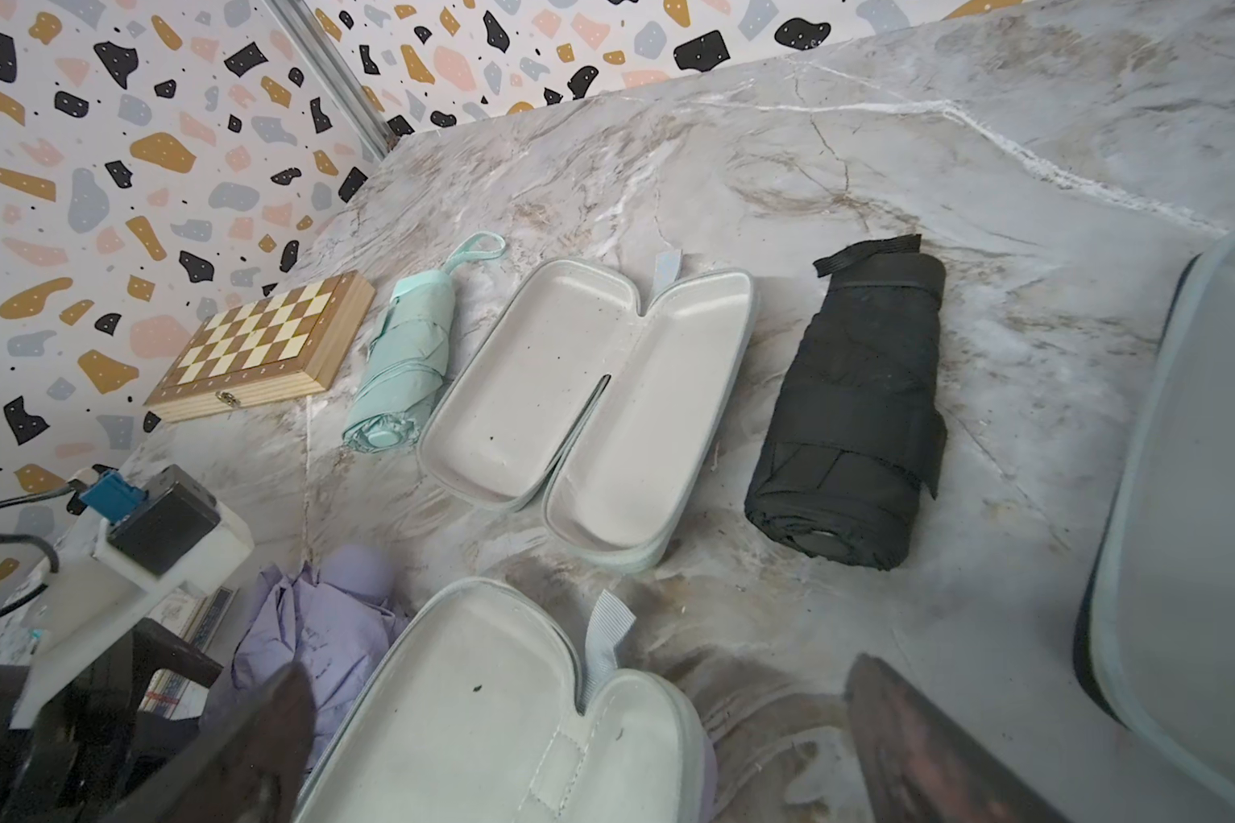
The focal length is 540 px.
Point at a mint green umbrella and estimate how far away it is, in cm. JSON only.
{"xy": [409, 352], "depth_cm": 40.2}
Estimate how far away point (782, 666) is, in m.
0.222
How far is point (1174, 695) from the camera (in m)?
0.152
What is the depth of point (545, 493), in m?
0.302
